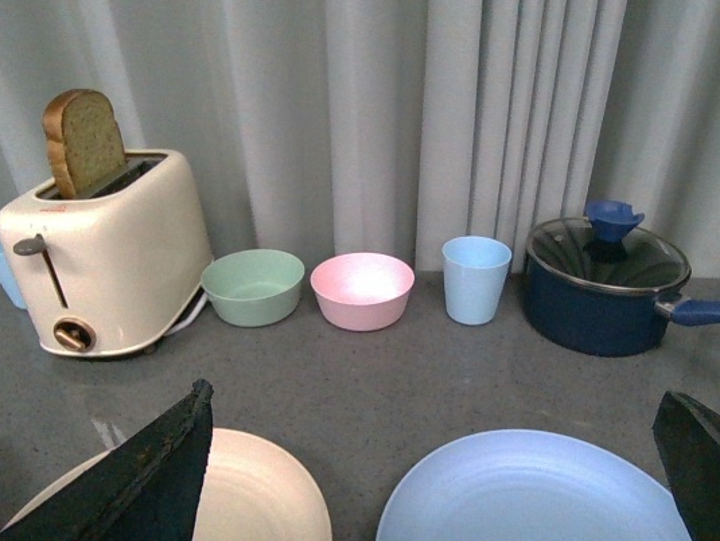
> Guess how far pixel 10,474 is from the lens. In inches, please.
17.0 in
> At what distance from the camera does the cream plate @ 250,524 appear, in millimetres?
374 mm
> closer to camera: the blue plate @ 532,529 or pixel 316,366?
the blue plate @ 532,529
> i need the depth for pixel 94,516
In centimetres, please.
6.7 cm
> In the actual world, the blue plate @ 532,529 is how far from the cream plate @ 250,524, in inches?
7.9 in
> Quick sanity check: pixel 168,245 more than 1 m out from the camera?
no
